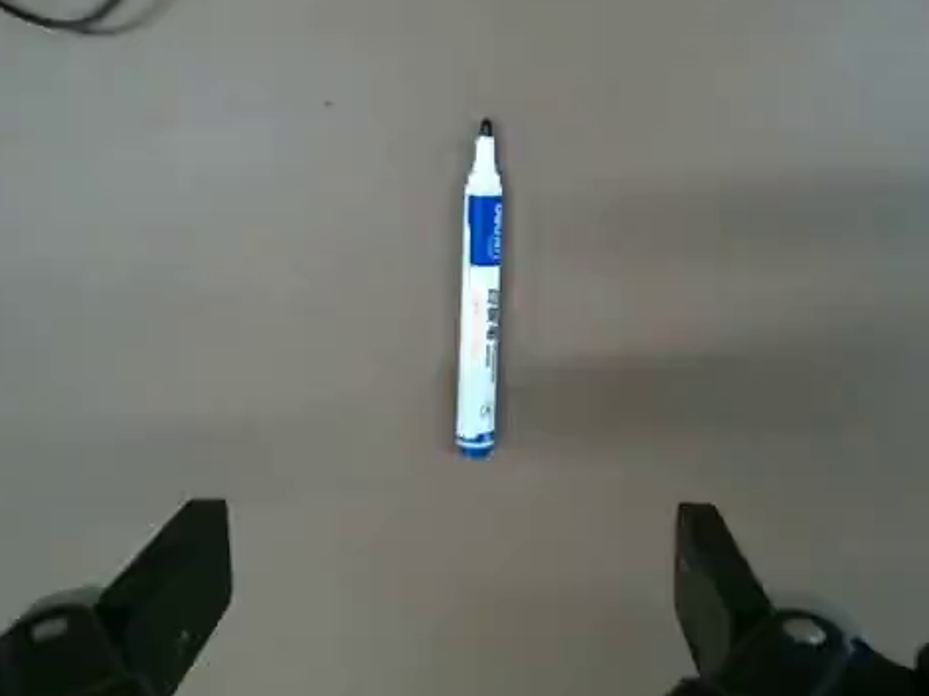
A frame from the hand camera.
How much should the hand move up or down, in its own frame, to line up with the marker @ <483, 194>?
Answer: Up 59mm.
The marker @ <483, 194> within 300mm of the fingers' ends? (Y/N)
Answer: Y.
